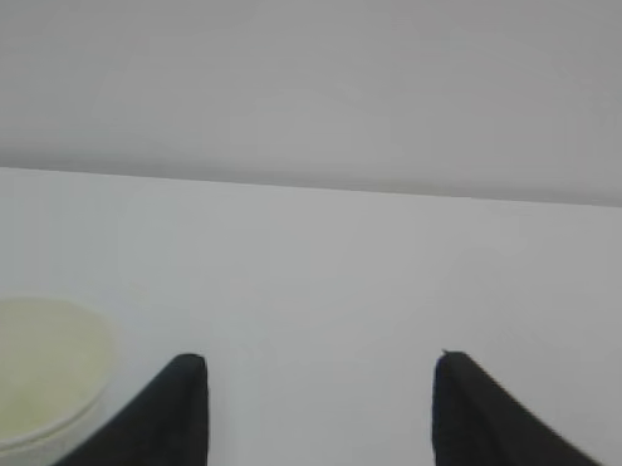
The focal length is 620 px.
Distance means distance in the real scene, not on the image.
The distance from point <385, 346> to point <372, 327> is 1.7 cm.
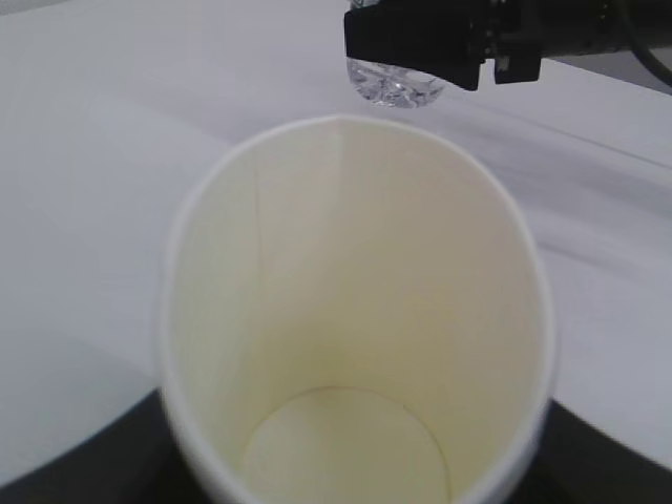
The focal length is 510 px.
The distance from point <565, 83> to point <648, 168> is 17.6 cm.
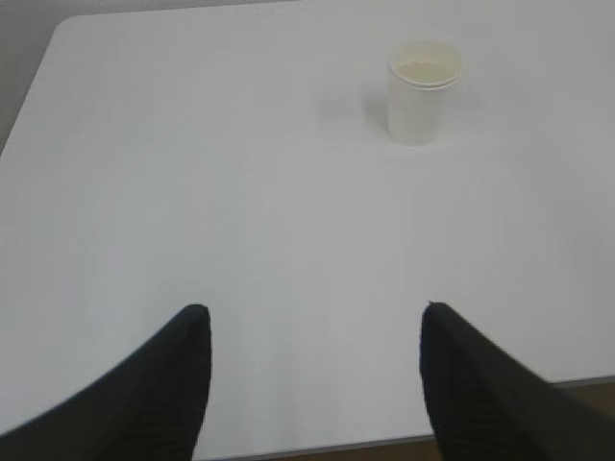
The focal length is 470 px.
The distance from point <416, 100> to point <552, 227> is 16.9 cm.
